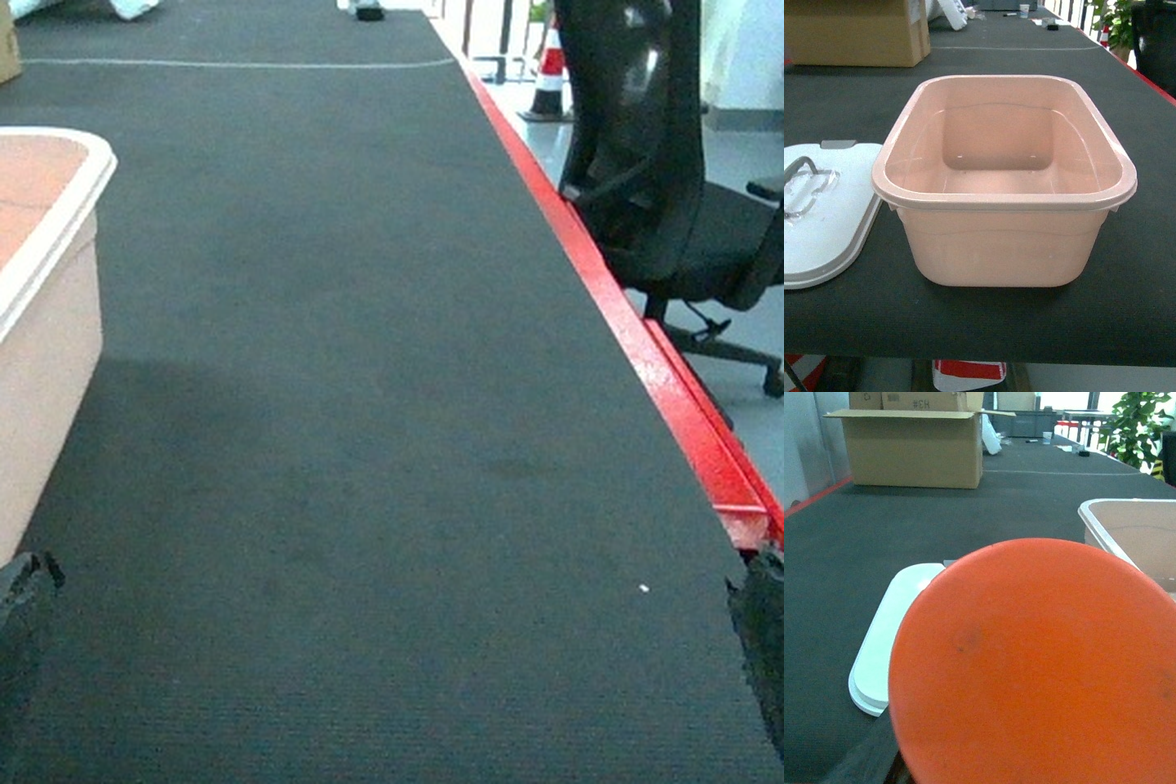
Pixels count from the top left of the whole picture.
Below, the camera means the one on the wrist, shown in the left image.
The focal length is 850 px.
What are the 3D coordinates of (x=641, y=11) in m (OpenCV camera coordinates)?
(0.429, -0.660, 1.493)

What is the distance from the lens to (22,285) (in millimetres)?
326

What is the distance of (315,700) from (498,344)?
336 millimetres

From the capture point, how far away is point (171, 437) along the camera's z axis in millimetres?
495

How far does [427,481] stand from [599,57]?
4.747ft

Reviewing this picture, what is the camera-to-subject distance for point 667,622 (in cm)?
40.0

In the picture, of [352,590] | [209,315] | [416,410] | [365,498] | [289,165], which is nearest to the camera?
[352,590]

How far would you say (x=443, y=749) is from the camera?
33.9 centimetres

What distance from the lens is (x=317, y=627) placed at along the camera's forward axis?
38.2 centimetres

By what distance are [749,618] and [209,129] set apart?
1080 mm

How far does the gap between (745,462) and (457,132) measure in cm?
72.6

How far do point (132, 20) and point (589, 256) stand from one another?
1.485m

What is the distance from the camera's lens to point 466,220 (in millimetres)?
846

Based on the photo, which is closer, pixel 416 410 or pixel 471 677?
pixel 471 677

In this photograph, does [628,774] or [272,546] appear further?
[272,546]

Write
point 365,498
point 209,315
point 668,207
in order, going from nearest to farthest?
1. point 365,498
2. point 209,315
3. point 668,207

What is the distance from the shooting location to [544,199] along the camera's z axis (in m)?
0.904

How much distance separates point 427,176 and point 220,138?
28.3 centimetres

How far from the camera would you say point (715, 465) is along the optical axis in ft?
1.672

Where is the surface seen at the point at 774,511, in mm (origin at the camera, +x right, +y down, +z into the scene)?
(206, 65, 477)

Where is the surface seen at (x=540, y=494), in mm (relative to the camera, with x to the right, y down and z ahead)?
(80, 56, 472)

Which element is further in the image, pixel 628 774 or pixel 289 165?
pixel 289 165

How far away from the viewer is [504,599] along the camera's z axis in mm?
405
